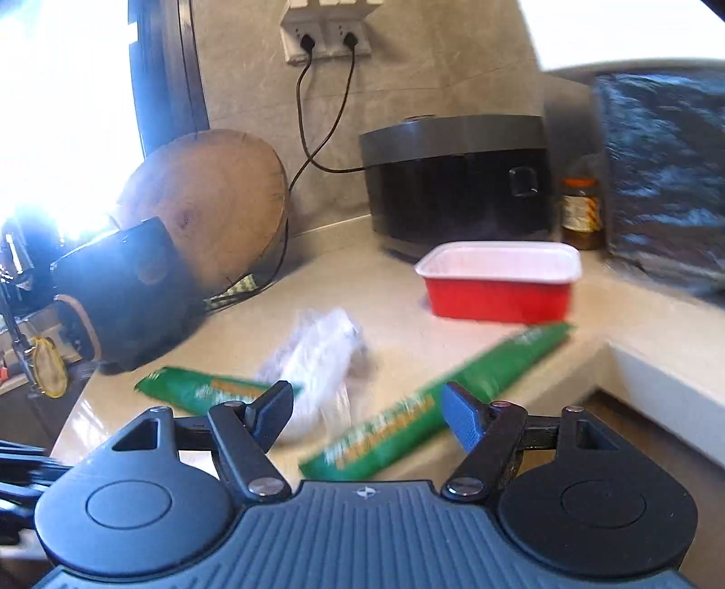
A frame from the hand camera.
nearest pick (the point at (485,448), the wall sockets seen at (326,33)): The point at (485,448)
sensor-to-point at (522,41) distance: 17.6 in
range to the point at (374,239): 29.7 in
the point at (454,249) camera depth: 16.2 in
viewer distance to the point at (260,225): 21.5 in
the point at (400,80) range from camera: 26.7 in
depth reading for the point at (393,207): 20.7 in
